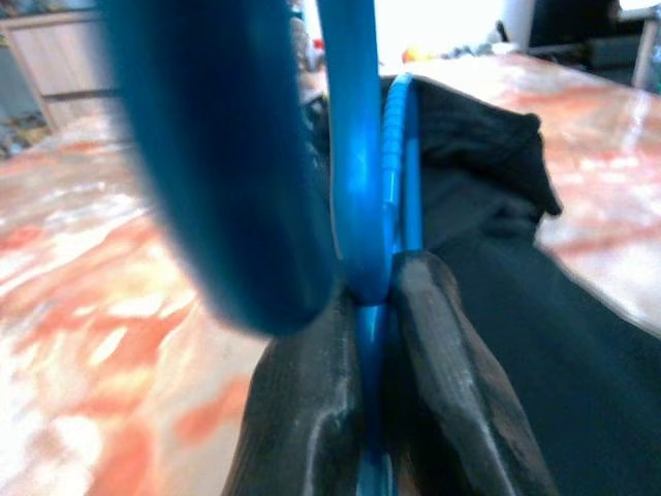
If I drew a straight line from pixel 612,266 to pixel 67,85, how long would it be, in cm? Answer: Around 120.1 centimeters, point to point.
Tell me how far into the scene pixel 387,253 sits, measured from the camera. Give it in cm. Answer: I'd estimate 7.6 centimeters.
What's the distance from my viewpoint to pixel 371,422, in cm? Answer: Pixel 371,422 sits about 7.3 centimeters away.
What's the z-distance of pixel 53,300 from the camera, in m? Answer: It's 0.287 meters away.
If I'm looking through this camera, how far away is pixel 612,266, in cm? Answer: It's roughly 26.4 centimeters from the lens.
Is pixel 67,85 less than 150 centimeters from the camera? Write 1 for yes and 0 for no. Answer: 1
